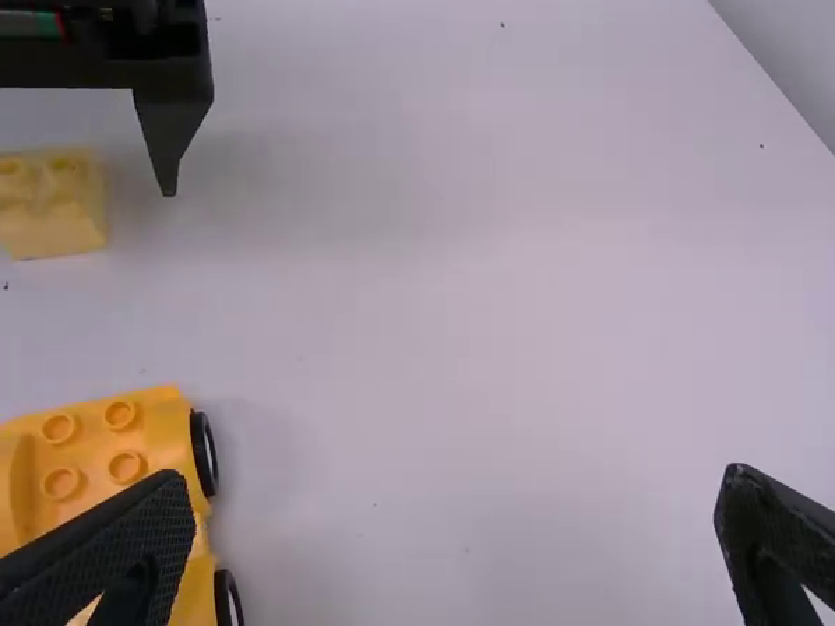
The car @ (70, 457) lies roughly 124 millimeters from the fingertips.
The left/right gap between the gripper fingers and the pale yellow block @ (50, 186) measures 144 millimeters to the left.
The distance between the camera and the pale yellow block @ (50, 186) comes out to 195 millimeters.
Going by the hand-eye camera, the hand must shift toward the pale yellow block @ (50, 186) up.
